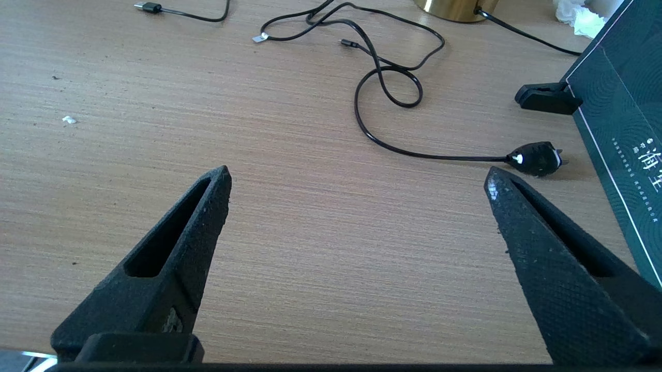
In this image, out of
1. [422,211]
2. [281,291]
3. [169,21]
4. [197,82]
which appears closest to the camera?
[281,291]

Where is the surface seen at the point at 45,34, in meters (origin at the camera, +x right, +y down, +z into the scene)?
(-0.317, -0.168, 0.363)

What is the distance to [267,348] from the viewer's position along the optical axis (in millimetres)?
211

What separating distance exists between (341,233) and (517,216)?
0.560 feet

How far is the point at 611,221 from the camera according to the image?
0.287 meters

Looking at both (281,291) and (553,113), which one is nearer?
(281,291)

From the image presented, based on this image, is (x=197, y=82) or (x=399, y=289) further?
(x=197, y=82)

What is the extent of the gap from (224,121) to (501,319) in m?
0.283

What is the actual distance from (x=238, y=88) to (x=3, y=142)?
0.669 feet

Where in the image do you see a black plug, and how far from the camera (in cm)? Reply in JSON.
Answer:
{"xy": [536, 158], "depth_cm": 29.3}

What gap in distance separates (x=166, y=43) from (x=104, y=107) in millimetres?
109

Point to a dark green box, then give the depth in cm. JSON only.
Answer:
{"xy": [620, 129], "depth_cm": 29.5}

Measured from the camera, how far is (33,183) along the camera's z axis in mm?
264

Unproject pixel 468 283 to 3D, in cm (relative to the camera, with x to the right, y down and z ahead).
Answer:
(10.0, 7.1, 24.5)

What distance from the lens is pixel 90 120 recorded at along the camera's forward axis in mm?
303

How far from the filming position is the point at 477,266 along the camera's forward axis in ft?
0.831

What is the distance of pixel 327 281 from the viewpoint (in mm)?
238

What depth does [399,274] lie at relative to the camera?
0.805 ft

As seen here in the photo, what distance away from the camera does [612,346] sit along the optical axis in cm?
6.4
